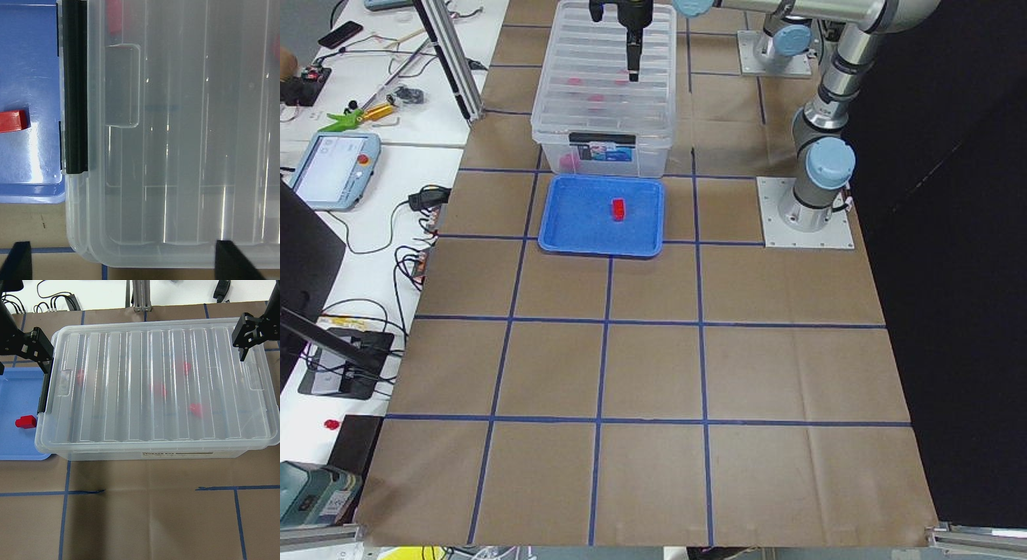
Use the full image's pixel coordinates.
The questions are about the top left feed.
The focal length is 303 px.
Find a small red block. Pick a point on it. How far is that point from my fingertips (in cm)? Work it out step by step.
Where the fingertips would meet: at (125, 244), depth ≈ 16.0 cm
Small red block: at (8, 121), depth ≈ 45.8 cm
Ahead = object depth - fingertip depth = 45.8 - 16.0 = 29.8 cm
Right of the fingertips ≈ -15.5 cm
Down from the fingertips ≈ -7.7 cm
Total distance = sqrt(ahead^2 + right^2 + down^2) = sqrt(29.8^2 + (-15.5)^2 + (-7.7)^2) = 34.5 cm
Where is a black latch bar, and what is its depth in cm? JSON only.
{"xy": [74, 84], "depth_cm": 30.9}
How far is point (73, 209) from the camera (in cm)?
32.8
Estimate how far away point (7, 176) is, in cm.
49.9
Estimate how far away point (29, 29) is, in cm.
47.1
